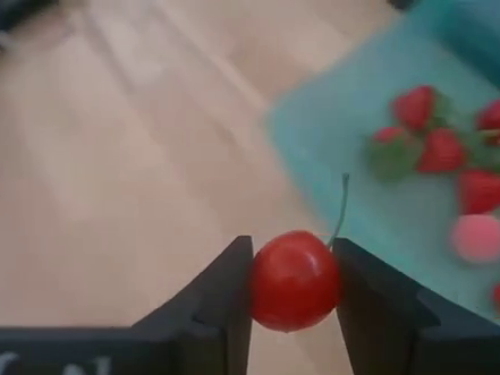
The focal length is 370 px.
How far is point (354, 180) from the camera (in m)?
0.280
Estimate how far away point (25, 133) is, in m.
0.338
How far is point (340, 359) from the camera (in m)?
0.237
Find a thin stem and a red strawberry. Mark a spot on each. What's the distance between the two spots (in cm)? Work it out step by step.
Thin stem: at (345, 176), depth ~ 28.3 cm
Red strawberry: at (443, 158), depth ~ 25.3 cm
Difference across the image ~ 6.2 cm
Depth difference = 28.3 - 25.3 = 3.0 cm
Distance = sqrt(difference across the image**2 + depth difference**2) = sqrt(6.2**2 + 3.0**2) = 6.9 cm
